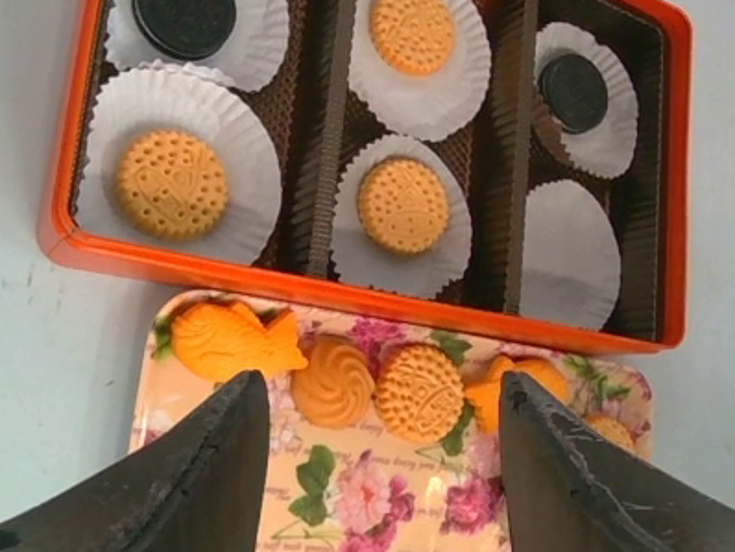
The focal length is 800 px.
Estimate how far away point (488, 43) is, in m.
0.426
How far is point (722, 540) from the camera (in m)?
0.071
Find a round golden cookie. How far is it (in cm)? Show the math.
Location: (170, 180)
Endpoints: (115, 185), (228, 185)
Size in the image = 228 − 115 = 113 px
Physical size ≈ 4.8 cm
Depth = focal length × physical size ÷ size in the image = 800 × 4.8 ÷ 113 = 34.0 cm
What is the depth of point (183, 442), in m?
0.106
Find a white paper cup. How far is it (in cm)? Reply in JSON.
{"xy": [427, 106], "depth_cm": 41.4}
